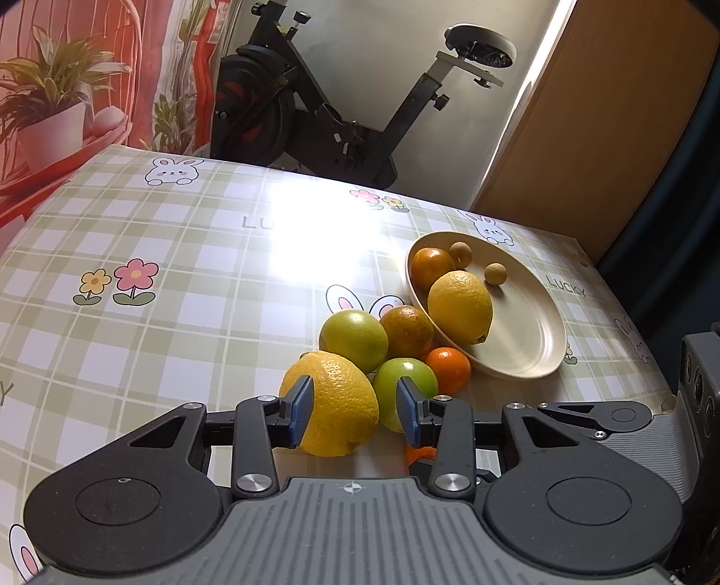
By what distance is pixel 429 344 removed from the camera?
0.783 feet

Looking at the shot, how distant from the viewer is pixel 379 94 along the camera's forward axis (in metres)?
1.11

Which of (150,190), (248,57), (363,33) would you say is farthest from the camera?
(363,33)

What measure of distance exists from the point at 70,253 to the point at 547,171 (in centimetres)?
73.5

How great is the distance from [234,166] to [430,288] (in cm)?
29.4

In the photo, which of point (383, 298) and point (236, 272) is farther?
point (383, 298)

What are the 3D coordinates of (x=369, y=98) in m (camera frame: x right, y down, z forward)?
(0.061, -0.792, 1.126)

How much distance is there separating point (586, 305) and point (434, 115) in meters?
1.01

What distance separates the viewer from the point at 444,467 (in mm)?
65

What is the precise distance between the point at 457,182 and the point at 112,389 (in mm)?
1361

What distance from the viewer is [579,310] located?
39.3 cm

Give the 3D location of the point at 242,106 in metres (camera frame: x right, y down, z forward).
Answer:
(-0.379, -0.674, 0.962)

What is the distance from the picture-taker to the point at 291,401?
110mm

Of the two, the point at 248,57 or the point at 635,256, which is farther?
the point at 248,57

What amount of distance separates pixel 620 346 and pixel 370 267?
384mm

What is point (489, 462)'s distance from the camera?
21.3 cm

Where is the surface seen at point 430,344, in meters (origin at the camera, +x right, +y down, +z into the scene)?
(0.056, 0.029, 0.239)

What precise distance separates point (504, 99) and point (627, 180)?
734 mm

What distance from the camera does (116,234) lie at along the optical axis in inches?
10.12

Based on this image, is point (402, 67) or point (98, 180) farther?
point (402, 67)

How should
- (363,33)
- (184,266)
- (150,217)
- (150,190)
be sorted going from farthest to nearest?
1. (363,33)
2. (150,190)
3. (150,217)
4. (184,266)

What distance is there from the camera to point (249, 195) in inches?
13.83

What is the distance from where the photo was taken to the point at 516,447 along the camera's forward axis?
7.0cm
